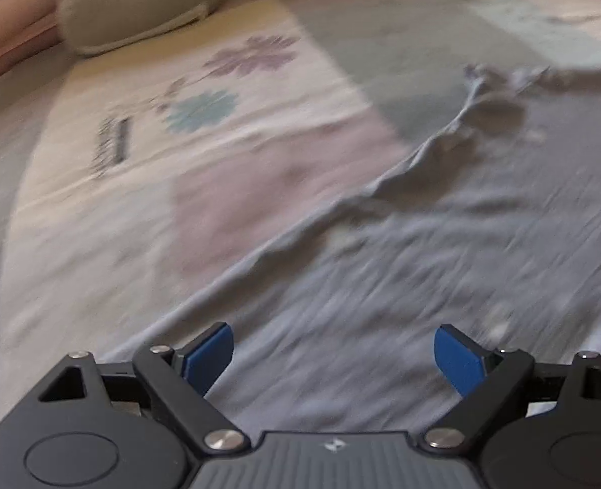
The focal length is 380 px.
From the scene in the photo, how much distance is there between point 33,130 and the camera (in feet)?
1.248

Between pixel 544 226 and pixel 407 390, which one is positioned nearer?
pixel 407 390

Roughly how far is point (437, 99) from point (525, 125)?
7.8cm

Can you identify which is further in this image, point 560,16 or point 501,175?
point 560,16

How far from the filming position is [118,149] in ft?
1.031

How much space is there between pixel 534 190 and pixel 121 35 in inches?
22.80

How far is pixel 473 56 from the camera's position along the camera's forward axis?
329 millimetres

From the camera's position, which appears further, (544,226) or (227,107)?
(227,107)

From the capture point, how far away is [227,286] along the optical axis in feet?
0.657

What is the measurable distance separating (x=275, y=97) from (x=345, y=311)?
217 millimetres

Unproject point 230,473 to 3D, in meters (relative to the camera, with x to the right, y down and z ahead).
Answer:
(-0.012, 0.037, 0.053)

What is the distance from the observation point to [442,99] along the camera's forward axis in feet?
0.942

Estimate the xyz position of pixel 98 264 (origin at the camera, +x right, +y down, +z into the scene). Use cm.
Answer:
(-14.2, 1.4, 23.7)

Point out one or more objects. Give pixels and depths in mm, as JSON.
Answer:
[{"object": "light grey-blue T-shirt", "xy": [514, 213], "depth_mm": 208}, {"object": "bed", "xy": [86, 213], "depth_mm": 268}]

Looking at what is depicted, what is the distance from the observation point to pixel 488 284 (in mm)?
185

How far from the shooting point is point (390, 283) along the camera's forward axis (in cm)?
19.2

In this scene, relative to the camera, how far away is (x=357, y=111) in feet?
0.957

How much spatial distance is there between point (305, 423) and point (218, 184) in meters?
0.174
